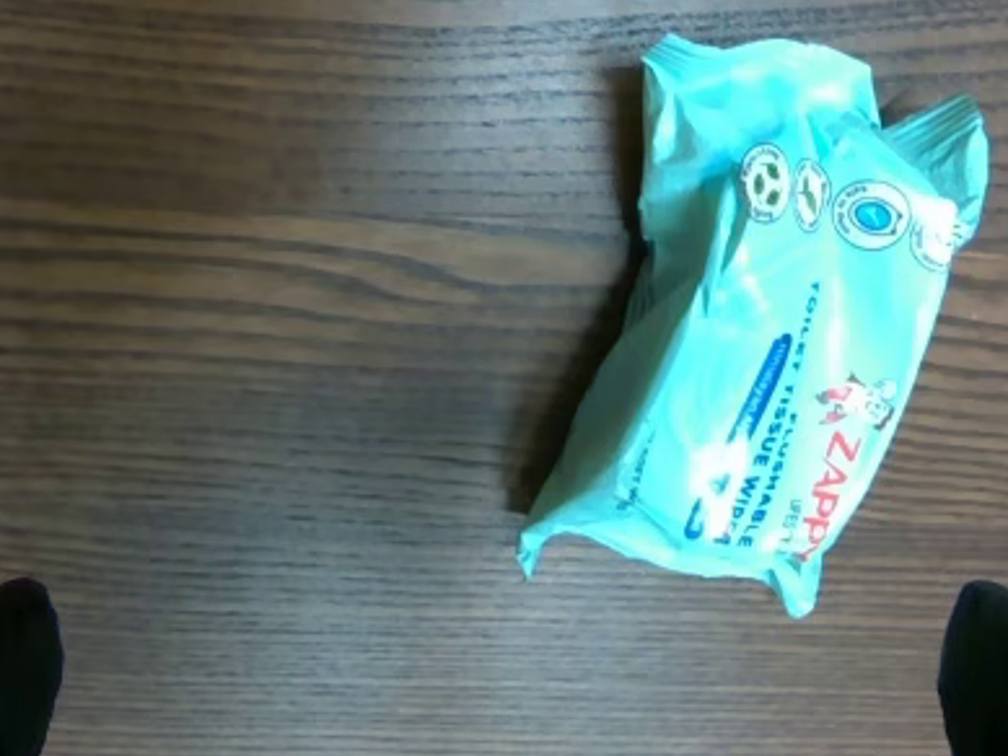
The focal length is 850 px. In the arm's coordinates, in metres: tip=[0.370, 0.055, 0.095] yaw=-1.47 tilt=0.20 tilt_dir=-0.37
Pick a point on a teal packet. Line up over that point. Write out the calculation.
Teal packet: pixel (812, 211)
Going straight down, the gripper lands at: (439, 353)
Gap right in the picture ≈ 0.068 m
Gap up in the picture ≈ 0.037 m
Picture right, in the arm's axes = (cos(yaw), sin(yaw)) = (cos(-1.47), sin(-1.47)) = (0.101, -0.995)
Picture up, in the arm's axes = (-sin(yaw), cos(yaw)) = (0.995, 0.101)
Move = gap right · picture right + gap up · picture up = 0.068 · (0.101, -0.995) + 0.037 · (0.995, 0.101) = (0.044, -0.064) m
New position = tip + move = (0.370, 0.055) + (0.044, -0.064) = (0.414, -0.009) m
Distance to move = √(0.044² + (-0.064)²) = 0.078 m
Already lined up (within 0.02 m)? 0.078 ≥ 0.02, so no
